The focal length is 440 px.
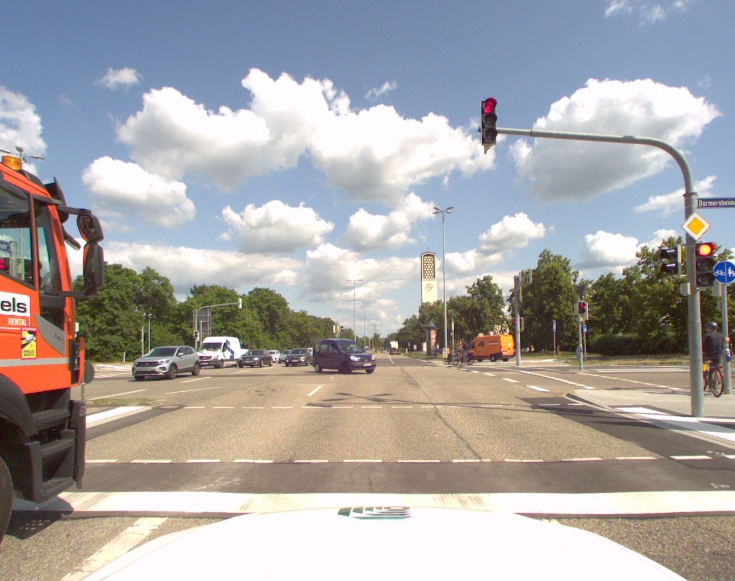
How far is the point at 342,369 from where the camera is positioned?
21.3m

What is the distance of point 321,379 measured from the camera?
17.7m

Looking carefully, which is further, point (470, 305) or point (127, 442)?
point (470, 305)

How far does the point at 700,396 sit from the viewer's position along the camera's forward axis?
10.8 metres

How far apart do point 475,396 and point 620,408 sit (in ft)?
11.5

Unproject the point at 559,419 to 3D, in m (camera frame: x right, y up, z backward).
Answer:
(3.61, -2.42, -8.14)

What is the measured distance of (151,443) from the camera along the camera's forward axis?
6426 millimetres

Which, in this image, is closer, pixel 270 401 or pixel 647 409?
pixel 647 409

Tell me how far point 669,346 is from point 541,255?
66.8 ft

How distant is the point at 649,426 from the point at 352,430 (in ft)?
16.8

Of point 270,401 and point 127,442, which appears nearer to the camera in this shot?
point 127,442

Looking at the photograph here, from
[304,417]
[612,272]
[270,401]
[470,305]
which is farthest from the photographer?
[612,272]

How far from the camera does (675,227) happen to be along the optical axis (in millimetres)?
8529

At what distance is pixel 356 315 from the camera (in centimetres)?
5794

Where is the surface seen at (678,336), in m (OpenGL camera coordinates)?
(26.10, -3.87, -36.94)

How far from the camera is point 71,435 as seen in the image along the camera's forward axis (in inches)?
146

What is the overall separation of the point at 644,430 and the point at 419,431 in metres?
3.68

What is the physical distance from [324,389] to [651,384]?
10.4 m

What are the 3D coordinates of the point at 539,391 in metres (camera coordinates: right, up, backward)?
(4.92, -2.88, -12.46)

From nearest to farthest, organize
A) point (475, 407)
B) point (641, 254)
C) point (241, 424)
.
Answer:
point (241, 424), point (475, 407), point (641, 254)

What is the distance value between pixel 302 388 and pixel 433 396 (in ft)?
15.0

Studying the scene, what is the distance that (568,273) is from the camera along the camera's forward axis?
56054 mm

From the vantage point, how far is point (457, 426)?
303 inches
